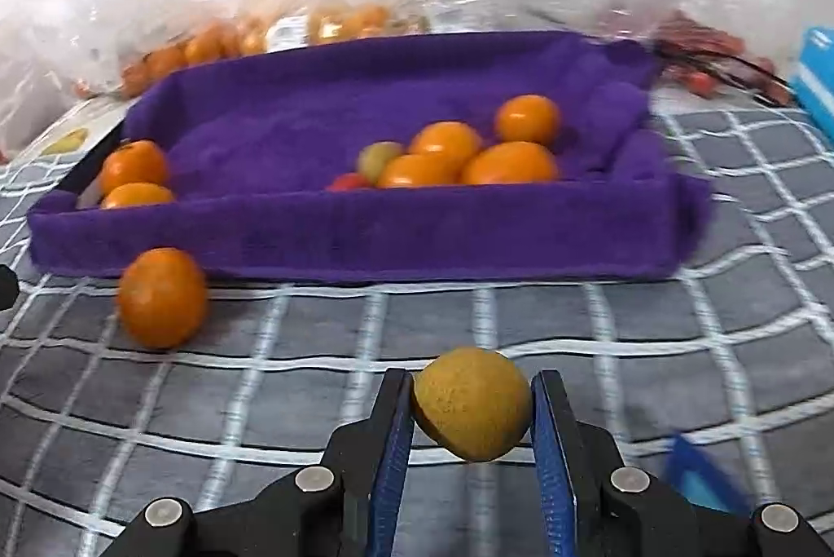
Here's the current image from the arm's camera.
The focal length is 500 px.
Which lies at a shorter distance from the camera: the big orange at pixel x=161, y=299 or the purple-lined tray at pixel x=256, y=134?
Should be the big orange.
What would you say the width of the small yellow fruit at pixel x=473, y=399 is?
Maybe 24 millimetres.
